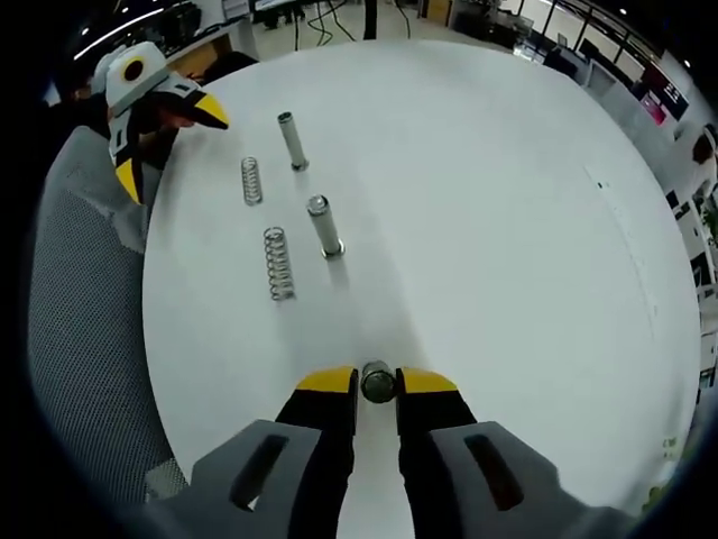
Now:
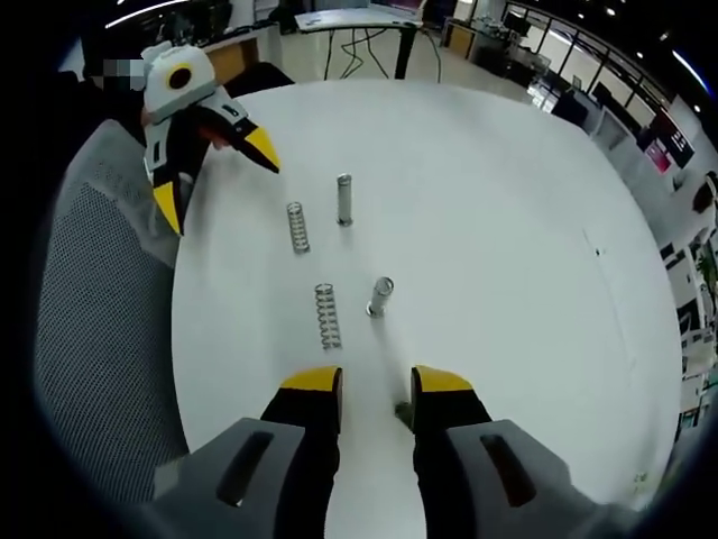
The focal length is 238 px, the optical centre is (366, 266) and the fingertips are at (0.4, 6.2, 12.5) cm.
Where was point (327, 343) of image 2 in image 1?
[279, 294]
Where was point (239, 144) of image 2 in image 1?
[193, 115]
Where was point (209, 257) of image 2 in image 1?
[175, 231]
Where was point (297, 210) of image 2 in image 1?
[252, 165]
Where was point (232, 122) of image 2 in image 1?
[184, 96]
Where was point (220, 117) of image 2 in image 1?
[173, 95]
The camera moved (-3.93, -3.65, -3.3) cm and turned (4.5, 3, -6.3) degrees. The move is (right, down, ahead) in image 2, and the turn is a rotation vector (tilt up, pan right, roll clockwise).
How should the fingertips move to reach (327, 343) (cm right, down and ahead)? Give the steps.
In image 1: (279, 294)
Lens distortion: small
Without the rotation = (279, 294) rotated by (-4.5, -3, 6.3) degrees = (260, 303)
Shift in x = 260 - 327 = -67 px
Pixels from centre = 260 - 366 = -106 px
Depth = (focal length × move right - pixels from centre × move ahead) / shift = (238 × (-3.93) - (-106) × (-3.3)) / (-67) = (-935.34 - 349.8) / (-67) = -1285.14 / (-67) = 19.2 cm
Right of the camera ≈ -3.3 cm
Down from the camera ≈ 6.5 cm
From the fingertips = (right, down, depth) - fingertips = (-3.3, 6.5, 19.2) - (0.4, 6.2, 12.5) = (-3.7, 0.3, 6.7) cm
Between the fingers? no
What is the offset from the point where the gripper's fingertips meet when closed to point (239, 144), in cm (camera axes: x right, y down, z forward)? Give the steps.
In image 1: (193, 115)
Lens distortion: too large to triangulate
Estimated depth ≈ 18.2 cm
Right of the camera ≈ -12.2 cm
Down from the camera ≈ -11.6 cm
From the fingertips = (right, down, depth) - fingertips = (-12.2, -11.6, 18.2) - (0.4, 6.2, 12.5) = (-12.6, -17.8, 5.7) cm
Between the fingers? no
